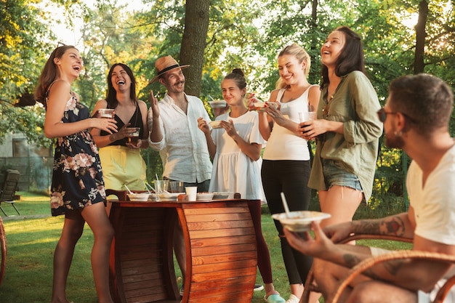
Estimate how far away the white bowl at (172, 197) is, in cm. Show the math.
Opposite edges: (157, 195), (185, 195)
Real size: about 20.5 cm
Size in pixels = 185 - 157 = 28 px
Focal length: about 620 px
Depth = focal length * real size / size in pixels = 620 * 20.5 / 28 = 453.9 cm
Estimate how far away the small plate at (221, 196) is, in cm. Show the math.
Opposite edges: (213, 196), (232, 195)
Real size: about 14.3 cm
Size in pixels = sqrt((232 - 213)^2 + (196 - 195)^2) = 19 px
Depth = focal length * real size / size in pixels = 620 * 14.3 / 19 = 466.6 cm
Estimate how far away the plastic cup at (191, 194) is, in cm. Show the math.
Opposite edges: (191, 186), (191, 201)
Real size: about 10.6 cm
Size in pixels = 201 - 186 = 15 px
Depth = focal length * real size / size in pixels = 620 * 10.6 / 15 = 438.1 cm
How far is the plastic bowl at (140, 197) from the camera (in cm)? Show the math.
Opposite edges: (127, 195), (149, 195)
Real size: about 16.6 cm
Size in pixels = 149 - 127 = 22 px
Depth = focal length * real size / size in pixels = 620 * 16.6 / 22 = 467.8 cm
